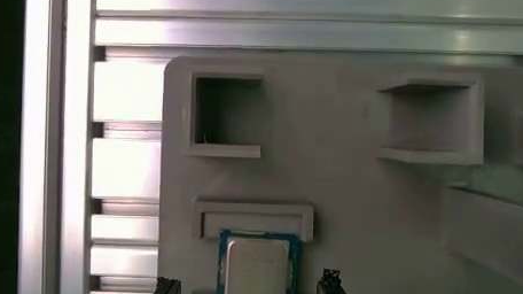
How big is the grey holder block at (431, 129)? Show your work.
Physical span ≈ 3.8 cm
Endpoints: (431, 72), (431, 162)
Span in the image = 162 - 72 = 90 px
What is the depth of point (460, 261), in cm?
22.7
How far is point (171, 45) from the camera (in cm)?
23.8
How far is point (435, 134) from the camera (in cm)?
22.4
